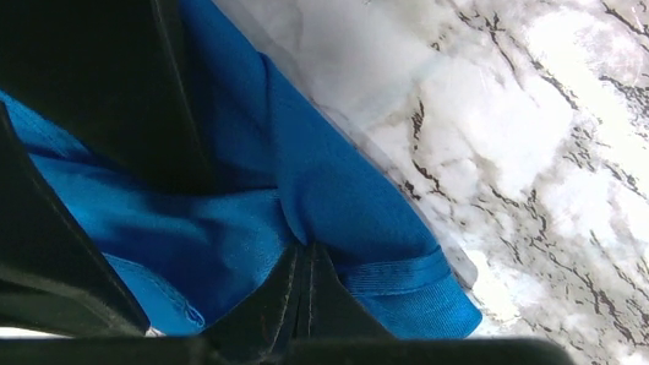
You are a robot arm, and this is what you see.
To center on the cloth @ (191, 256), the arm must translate left.
